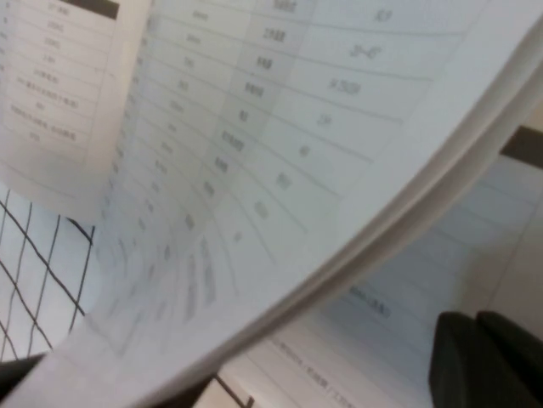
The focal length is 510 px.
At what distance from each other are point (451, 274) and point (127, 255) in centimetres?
16.2

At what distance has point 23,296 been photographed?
33.8 cm

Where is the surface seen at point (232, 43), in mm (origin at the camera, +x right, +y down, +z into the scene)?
(-15, -62, 200)

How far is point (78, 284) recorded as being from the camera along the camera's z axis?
0.938 feet

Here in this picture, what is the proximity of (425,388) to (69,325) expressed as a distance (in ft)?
0.71

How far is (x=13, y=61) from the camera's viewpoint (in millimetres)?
265

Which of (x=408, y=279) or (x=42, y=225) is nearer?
(x=408, y=279)

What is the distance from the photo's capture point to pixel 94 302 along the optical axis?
27.2cm

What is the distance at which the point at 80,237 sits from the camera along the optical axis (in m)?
0.29

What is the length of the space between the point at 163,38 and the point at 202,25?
0.088 ft

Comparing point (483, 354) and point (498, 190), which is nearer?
point (483, 354)

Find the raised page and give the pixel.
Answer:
(279, 161)

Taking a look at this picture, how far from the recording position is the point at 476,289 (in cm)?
13.3

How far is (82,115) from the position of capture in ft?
0.84

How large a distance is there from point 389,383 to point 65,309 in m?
0.21

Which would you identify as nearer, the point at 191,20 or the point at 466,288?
the point at 466,288

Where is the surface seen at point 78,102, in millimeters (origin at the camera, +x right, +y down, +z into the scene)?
(-95, -50, 256)

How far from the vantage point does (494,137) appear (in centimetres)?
13.5
